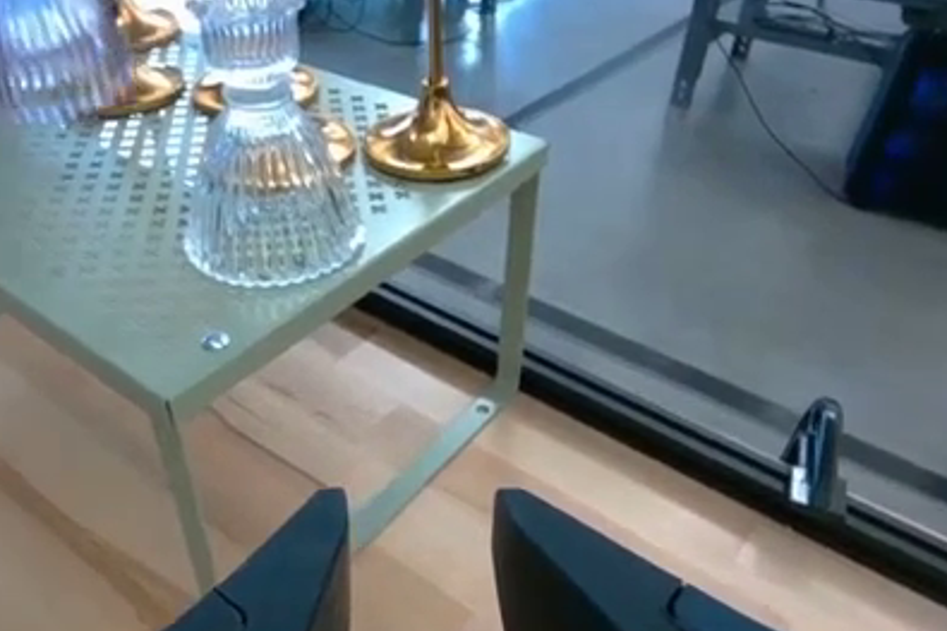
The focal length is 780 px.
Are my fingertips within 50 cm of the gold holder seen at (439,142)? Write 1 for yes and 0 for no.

1

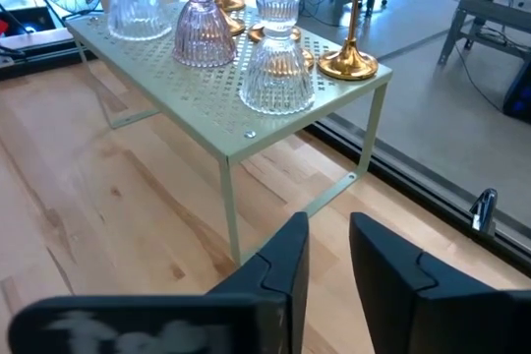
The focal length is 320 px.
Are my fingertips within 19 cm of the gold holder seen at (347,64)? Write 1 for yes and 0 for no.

0

